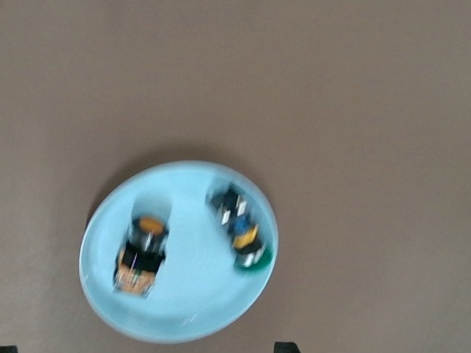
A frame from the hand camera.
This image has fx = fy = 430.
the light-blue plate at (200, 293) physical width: 17.9 centimeters
